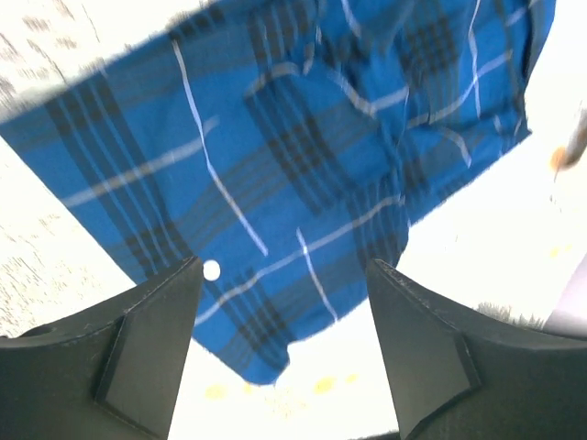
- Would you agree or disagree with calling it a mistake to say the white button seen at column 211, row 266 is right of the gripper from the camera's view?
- Agree.
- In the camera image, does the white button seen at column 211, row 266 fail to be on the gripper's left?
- No.
